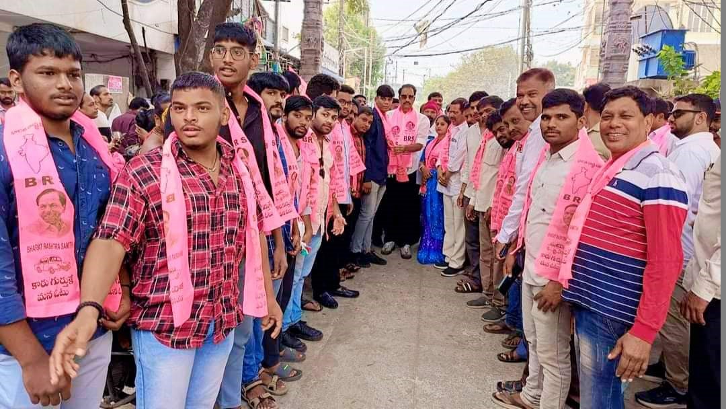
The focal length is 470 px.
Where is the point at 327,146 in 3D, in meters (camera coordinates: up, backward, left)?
(0.49, -4.07, 0.31)

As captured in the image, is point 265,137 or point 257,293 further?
point 265,137

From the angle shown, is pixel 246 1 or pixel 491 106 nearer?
pixel 491 106

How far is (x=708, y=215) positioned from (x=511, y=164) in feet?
5.34

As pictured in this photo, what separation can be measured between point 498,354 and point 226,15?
442 cm

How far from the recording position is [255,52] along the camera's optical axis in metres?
2.54

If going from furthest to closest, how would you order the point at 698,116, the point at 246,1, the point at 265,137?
1. the point at 246,1
2. the point at 698,116
3. the point at 265,137

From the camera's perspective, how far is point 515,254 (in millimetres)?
3152

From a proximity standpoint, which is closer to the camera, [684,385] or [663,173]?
[663,173]

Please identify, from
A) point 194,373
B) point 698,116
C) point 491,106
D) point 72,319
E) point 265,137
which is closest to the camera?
point 72,319

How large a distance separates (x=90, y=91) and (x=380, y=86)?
380cm

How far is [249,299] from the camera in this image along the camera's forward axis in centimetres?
207

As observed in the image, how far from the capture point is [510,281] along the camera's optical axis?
137 inches

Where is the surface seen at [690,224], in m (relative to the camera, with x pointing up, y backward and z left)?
(-0.13, -3.19, -2.19)

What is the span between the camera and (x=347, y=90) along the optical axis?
5.41 metres

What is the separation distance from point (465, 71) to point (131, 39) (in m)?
70.3

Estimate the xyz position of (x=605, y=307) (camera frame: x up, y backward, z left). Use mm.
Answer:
(-466, -2146, -1095)

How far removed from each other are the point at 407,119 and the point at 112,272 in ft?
16.6

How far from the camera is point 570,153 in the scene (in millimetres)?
2576

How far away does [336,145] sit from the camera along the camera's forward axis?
459cm

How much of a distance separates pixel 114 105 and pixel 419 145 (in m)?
4.82

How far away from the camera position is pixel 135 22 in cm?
1006

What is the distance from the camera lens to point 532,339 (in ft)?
9.19
